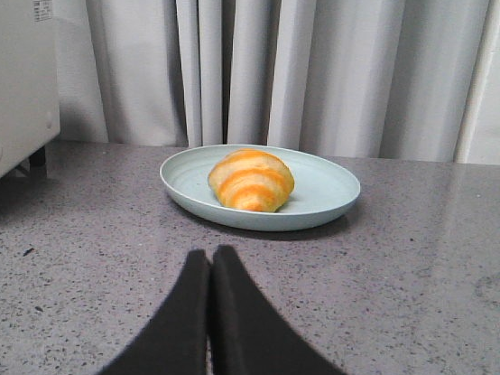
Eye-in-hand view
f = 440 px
Current distance from fingertips to the pale teal plate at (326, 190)? In m, please. Format: JSON
Answer: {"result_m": 0.378}
Check whether the bread lies right of the TCP. Format: JSON
Answer: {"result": true}
In the approach direction, what's the distance between the fingertips and the bread? In m, please. Format: JSON
Answer: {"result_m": 0.275}
